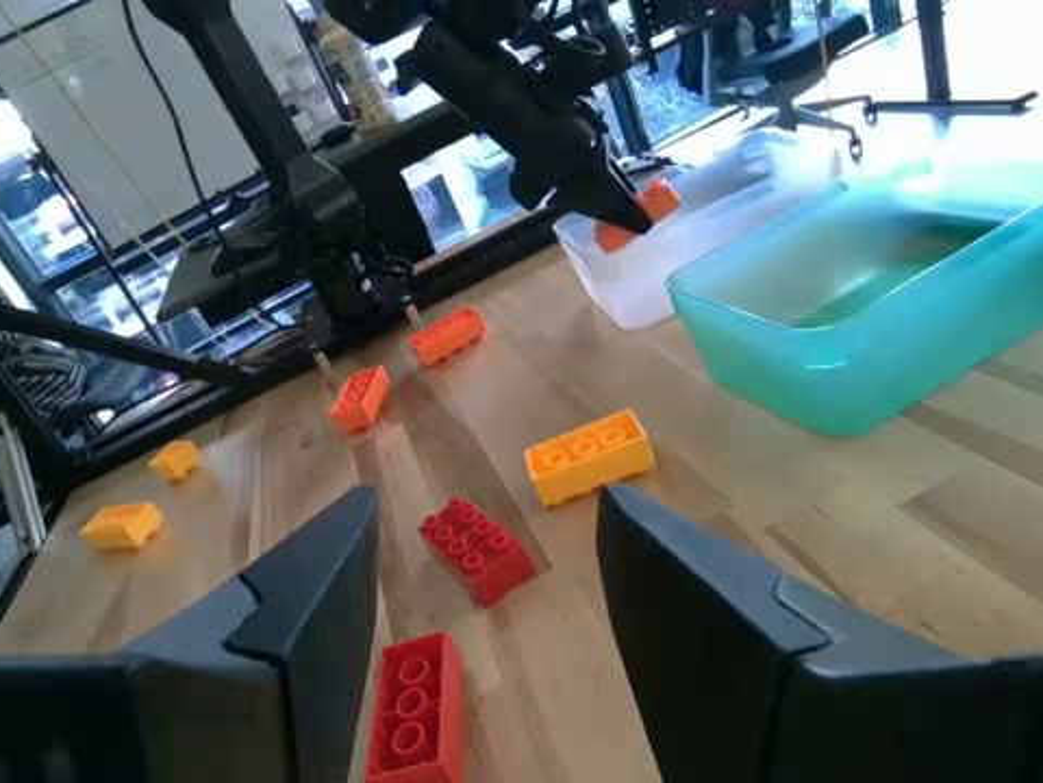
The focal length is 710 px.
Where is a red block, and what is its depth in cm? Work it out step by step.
Location: (476, 551)
Edges: (453, 571), (502, 526)
Apparent span = sqrt((502 - 453)**2 + (571 - 526)**2) = 67 px
Actual span ~ 3.4 cm
Depth = focal length * actual span / apparent span = 710 * 3.4 / 67 = 36.0 cm
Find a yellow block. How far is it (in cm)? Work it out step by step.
Location: (587, 457)
Edges: (533, 478), (645, 436)
Apparent span = sqrt((645 - 533)**2 + (478 - 436)**2) = 120 px
Actual span ~ 6.2 cm
Depth = focal length * actual span / apparent span = 710 * 6.2 / 120 = 36.7 cm
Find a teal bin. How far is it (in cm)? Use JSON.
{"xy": [1013, 259], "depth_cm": 31.4}
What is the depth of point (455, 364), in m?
0.605
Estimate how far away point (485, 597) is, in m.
0.341
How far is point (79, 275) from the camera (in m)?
3.421
